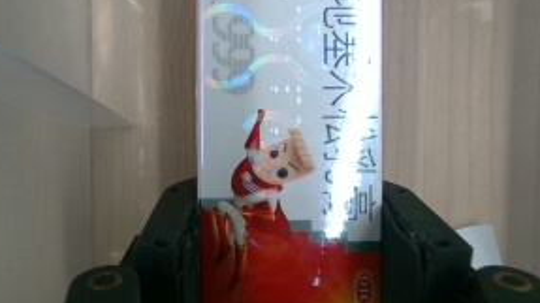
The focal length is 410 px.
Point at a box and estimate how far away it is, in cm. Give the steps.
Pixel: (290, 74)
Edge pixels: (200, 142), (381, 142)
Span in the image = 381 - 200 = 181 px
Actual span: about 3.9 cm
Distance from the camera = focal length * actual span / span in the image = 410 * 3.9 / 181 = 8.8 cm
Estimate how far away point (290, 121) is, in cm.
8.9
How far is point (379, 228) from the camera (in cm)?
9.0
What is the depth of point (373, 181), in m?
0.089
